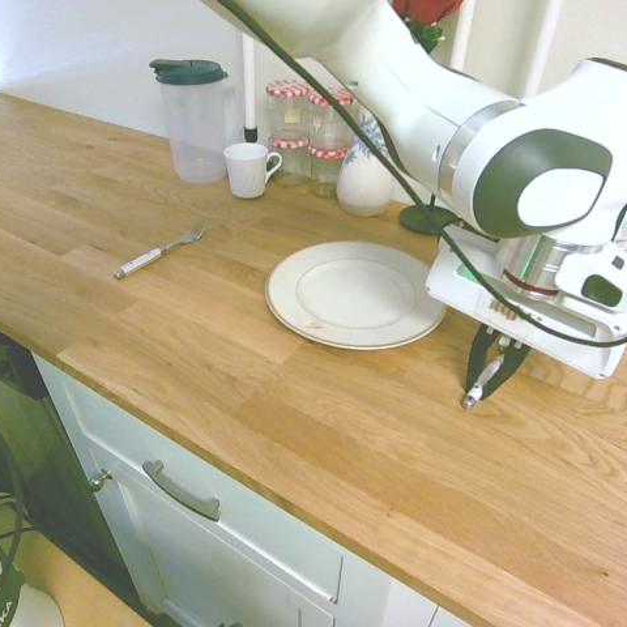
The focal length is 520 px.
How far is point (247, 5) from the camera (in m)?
0.248
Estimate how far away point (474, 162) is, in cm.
36.7
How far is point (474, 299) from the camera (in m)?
0.532
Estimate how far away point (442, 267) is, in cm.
54.2
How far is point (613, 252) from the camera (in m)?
0.459
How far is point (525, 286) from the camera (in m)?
0.477
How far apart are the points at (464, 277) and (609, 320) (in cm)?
13.6
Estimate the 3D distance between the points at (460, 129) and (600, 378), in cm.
27.0
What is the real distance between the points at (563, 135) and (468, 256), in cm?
17.8
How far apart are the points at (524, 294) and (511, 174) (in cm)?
17.9
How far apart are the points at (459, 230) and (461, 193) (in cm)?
15.3
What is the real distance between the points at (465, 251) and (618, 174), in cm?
15.3
